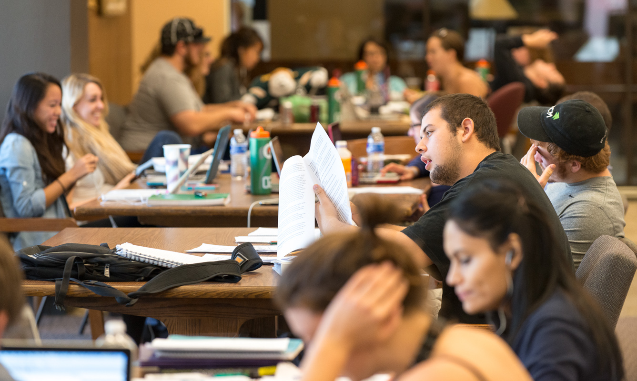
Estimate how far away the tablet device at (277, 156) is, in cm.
571.5
